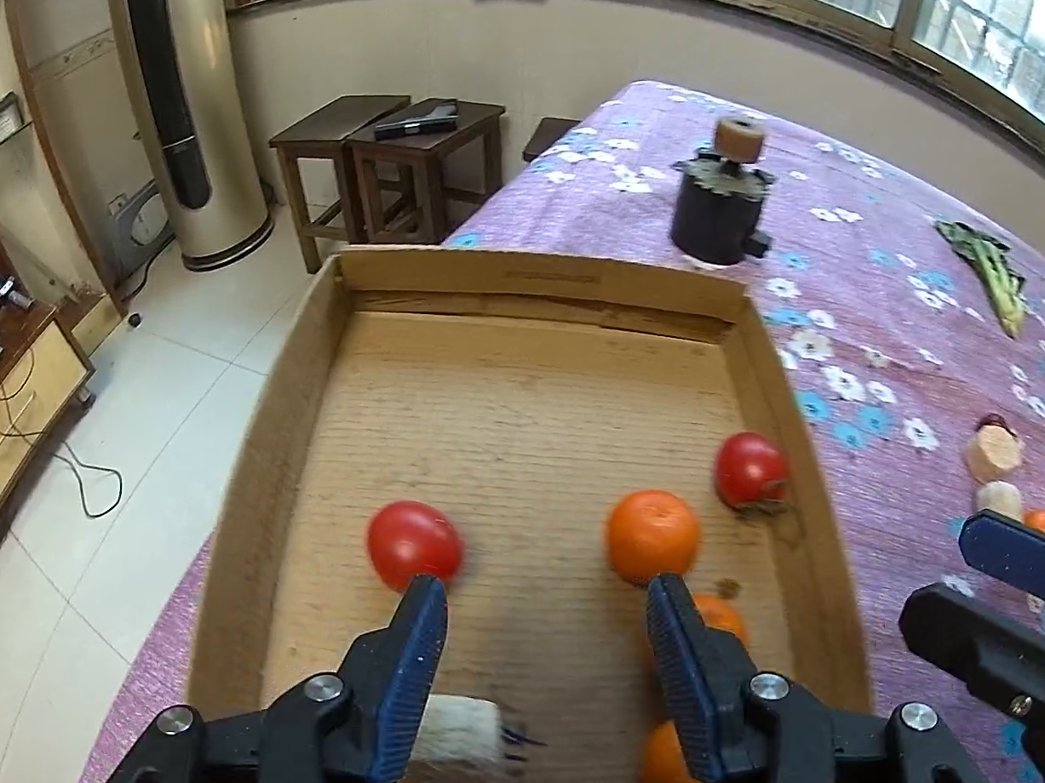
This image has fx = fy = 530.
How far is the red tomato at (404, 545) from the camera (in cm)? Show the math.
Physical size ≈ 2.9 cm
Endpoints: (369, 550), (460, 538)
Apparent size = √((460 − 369)² + (550 − 538)²) = 92 px
Distance = focal length × physical size / apparent size = 530 × 2.9 / 92 = 16.7 cm
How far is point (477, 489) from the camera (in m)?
0.199
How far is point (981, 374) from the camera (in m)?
0.283
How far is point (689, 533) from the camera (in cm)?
17.3
